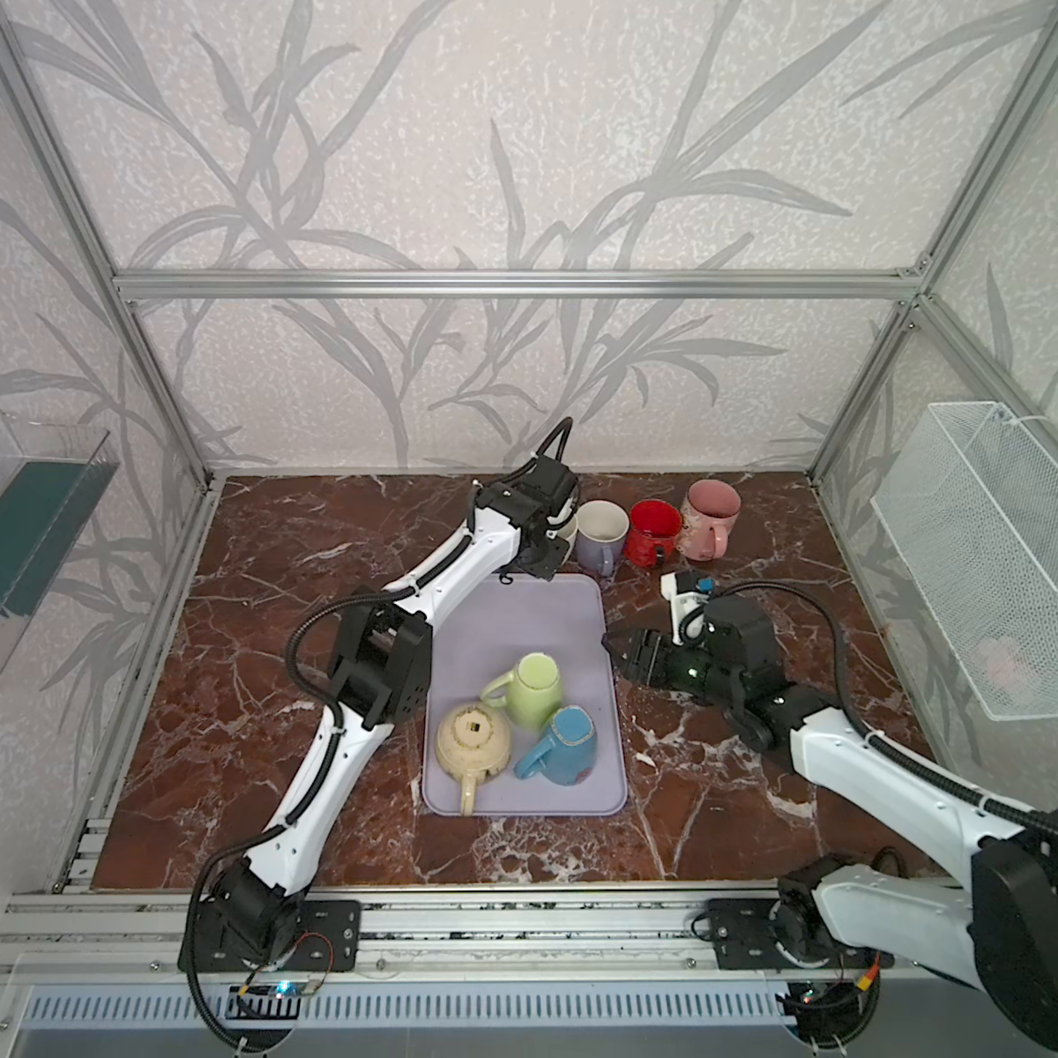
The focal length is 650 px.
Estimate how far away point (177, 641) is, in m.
1.015
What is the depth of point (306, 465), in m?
1.272
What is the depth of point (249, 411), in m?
1.168
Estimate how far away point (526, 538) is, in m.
0.774
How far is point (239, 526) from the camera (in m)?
1.157
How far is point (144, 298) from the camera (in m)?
0.977
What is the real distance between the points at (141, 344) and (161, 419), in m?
0.150
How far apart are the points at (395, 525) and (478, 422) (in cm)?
24.4
